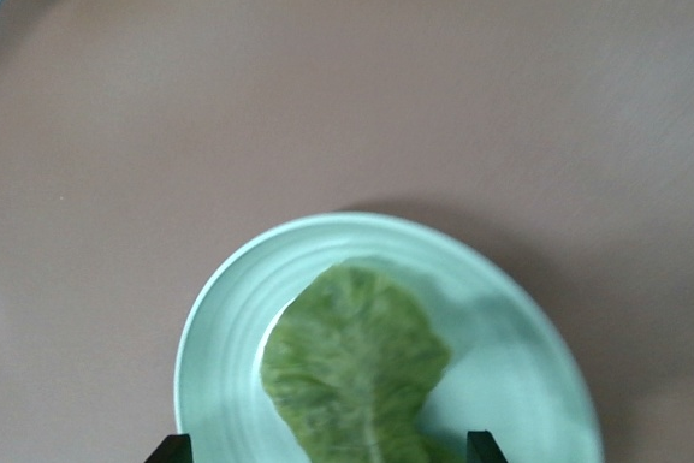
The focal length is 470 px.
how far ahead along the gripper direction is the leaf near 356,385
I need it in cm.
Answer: 4.3
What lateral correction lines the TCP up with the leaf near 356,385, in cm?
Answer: 0.9 to the right
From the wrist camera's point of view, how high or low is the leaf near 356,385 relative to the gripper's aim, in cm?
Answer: 0.3 up
